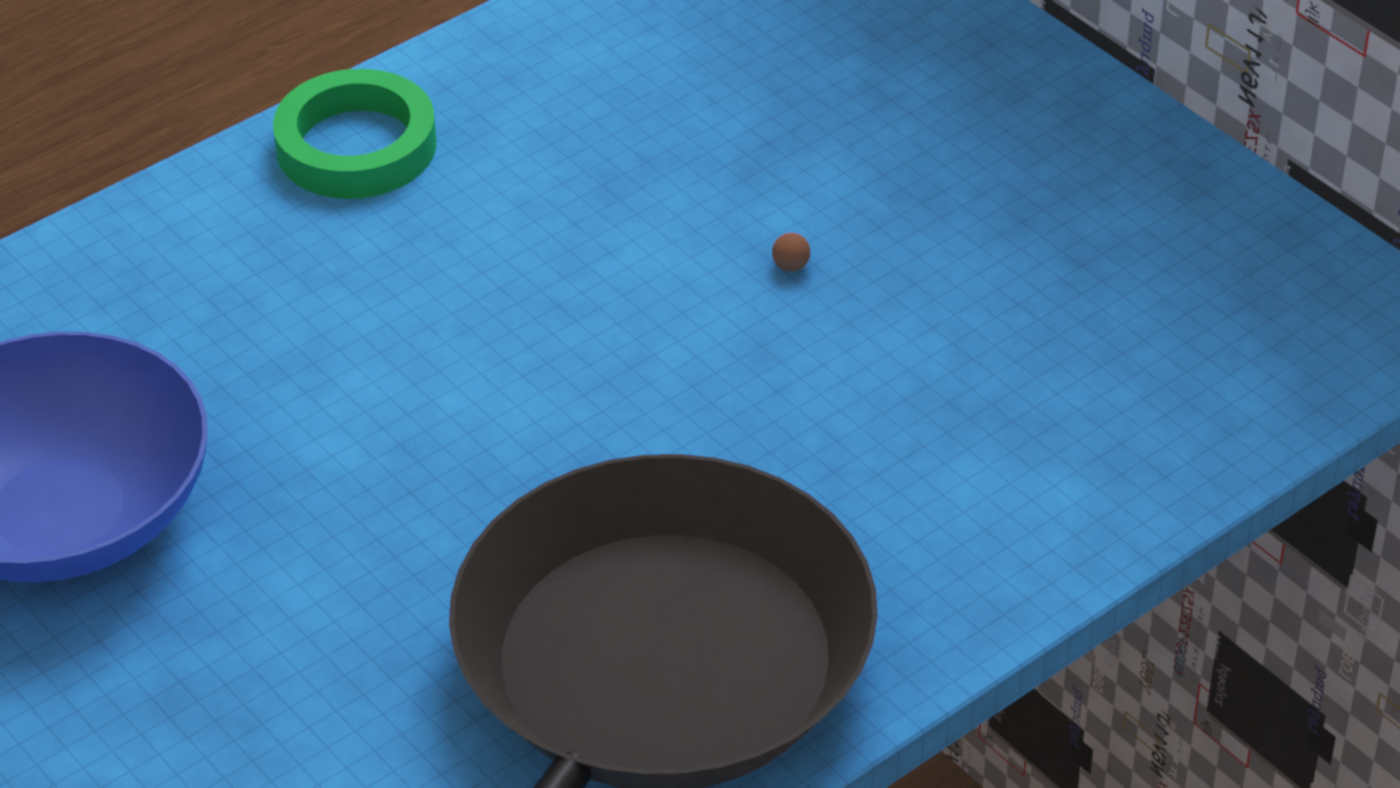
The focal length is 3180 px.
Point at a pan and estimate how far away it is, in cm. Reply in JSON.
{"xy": [662, 620], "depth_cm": 182.6}
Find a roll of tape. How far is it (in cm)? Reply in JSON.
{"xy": [355, 168], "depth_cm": 208.7}
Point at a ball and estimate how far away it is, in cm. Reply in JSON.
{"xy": [791, 252], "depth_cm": 202.6}
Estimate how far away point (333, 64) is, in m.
3.605
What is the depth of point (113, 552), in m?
1.811
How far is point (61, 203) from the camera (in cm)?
343.9
